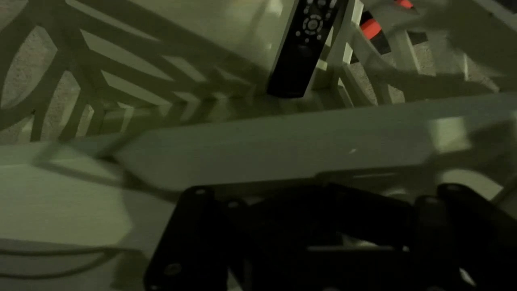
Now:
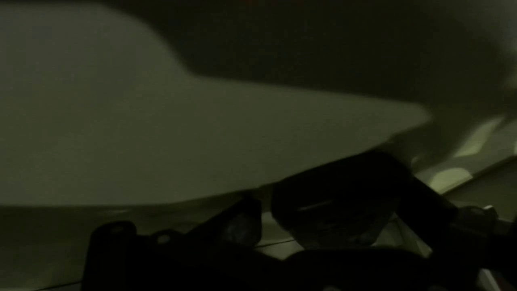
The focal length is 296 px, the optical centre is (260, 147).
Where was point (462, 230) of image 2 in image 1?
on the gripper
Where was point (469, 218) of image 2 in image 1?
on the gripper
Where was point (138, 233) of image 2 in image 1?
on the gripper
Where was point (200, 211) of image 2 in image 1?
on the gripper
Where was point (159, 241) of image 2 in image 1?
on the gripper
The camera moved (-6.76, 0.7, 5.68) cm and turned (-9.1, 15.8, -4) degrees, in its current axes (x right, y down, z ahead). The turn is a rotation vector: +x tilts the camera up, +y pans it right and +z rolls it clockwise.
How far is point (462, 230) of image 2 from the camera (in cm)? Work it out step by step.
Same point in image 1: it moves with the camera, so can't triangulate
Depth ≈ 9.6 cm
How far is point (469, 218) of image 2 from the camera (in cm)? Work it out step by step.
Same point in image 1: it moves with the camera, so can't triangulate
Depth ≈ 11.0 cm
